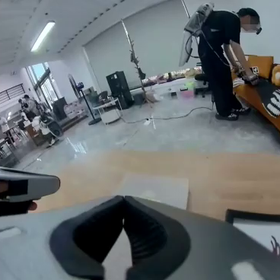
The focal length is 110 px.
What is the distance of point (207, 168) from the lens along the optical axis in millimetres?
322

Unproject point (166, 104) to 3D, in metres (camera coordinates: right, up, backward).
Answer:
(0.628, 0.831, -2.671)

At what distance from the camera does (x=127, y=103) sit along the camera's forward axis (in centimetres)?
353.9

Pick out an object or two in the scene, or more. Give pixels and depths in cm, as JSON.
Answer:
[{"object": "book", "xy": [157, 190], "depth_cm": 27.0}]

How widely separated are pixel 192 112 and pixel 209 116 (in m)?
0.324

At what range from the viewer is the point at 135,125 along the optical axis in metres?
2.086

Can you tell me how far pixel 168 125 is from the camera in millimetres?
1742

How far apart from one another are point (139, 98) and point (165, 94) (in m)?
0.766

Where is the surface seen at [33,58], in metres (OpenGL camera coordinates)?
(-3.971, 3.218, -2.796)

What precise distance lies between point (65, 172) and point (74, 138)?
247.8 centimetres

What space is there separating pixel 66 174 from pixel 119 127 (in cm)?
181.5

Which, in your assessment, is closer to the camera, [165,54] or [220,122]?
[220,122]

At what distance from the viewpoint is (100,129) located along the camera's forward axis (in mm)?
2510

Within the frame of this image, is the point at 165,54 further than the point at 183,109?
Yes

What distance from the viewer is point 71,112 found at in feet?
14.130

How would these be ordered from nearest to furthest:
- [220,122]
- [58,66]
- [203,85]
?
[220,122] < [203,85] < [58,66]

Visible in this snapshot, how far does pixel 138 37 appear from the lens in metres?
2.818

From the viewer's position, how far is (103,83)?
4139mm
